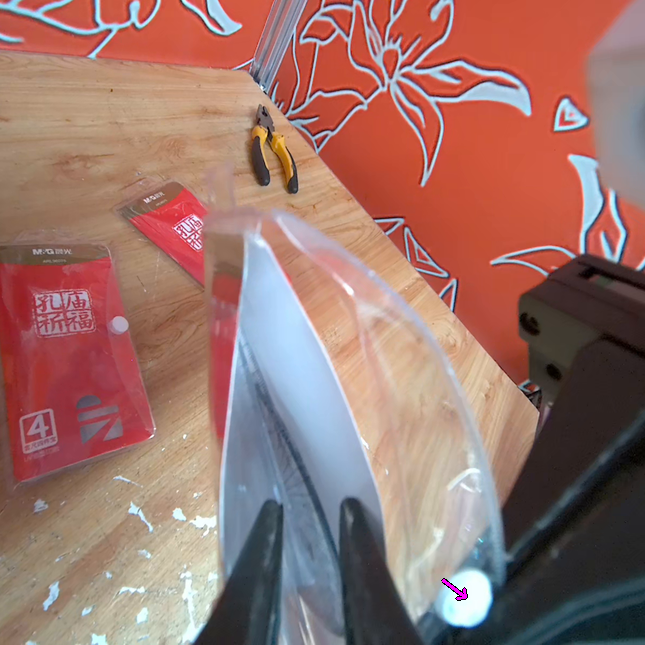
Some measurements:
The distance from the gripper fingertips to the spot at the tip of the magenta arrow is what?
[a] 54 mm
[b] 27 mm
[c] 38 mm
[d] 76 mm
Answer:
c
